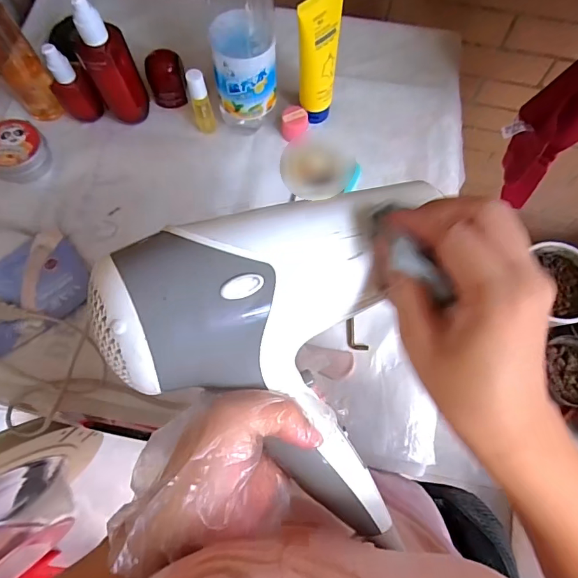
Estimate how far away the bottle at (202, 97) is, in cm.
50.9
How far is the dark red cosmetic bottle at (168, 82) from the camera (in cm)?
54.4
